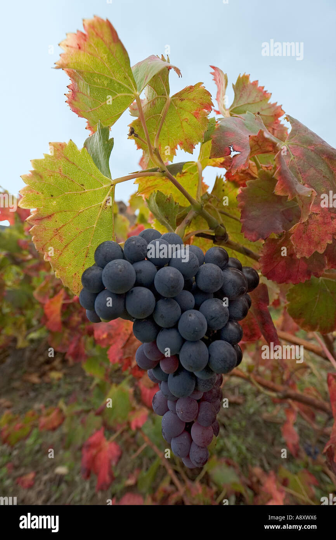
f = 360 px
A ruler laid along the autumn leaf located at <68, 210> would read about 8.1 cm.
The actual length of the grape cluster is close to 11.5 cm.
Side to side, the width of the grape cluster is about 7.7 cm.
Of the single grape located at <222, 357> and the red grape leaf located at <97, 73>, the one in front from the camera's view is the single grape.
